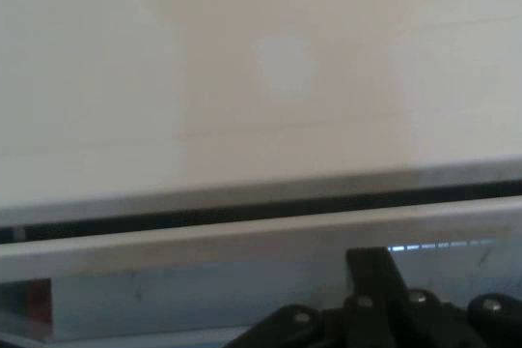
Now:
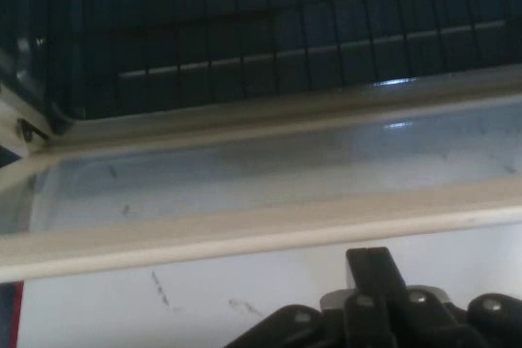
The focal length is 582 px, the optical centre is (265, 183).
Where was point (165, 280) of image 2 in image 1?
out of view
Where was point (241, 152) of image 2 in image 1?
out of view
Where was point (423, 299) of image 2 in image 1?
on the gripper
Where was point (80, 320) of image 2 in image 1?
out of view
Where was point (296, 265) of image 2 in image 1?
out of view
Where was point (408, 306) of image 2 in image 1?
on the gripper
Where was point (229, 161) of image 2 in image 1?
out of view
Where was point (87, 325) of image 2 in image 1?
out of view
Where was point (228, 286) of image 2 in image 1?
out of view
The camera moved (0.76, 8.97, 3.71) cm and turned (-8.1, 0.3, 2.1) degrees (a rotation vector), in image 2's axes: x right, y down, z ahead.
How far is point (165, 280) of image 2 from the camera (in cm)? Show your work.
Match in image 1: out of view, so can't triangulate
Depth ≈ 42.7 cm
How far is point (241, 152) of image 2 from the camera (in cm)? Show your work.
Match in image 1: out of view, so can't triangulate
Depth ≈ 45.2 cm
